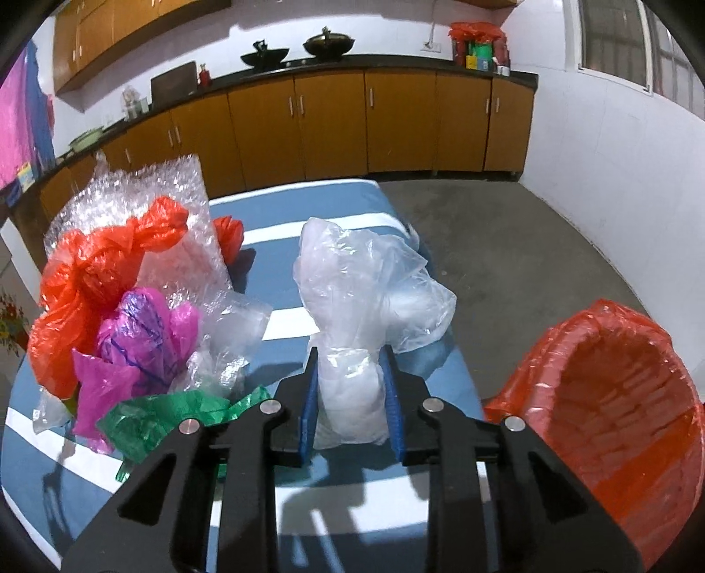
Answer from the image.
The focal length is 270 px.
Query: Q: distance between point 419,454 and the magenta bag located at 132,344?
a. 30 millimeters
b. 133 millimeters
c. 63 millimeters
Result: b.
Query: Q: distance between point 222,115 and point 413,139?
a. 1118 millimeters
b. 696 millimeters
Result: a.
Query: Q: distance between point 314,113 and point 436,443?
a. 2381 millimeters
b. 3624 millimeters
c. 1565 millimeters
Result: c.
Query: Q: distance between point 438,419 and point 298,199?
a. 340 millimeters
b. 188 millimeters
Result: a.
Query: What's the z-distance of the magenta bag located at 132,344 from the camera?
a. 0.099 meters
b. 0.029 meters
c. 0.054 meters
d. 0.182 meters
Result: a.
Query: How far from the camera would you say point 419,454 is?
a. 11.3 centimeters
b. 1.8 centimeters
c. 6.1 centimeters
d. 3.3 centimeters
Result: c.
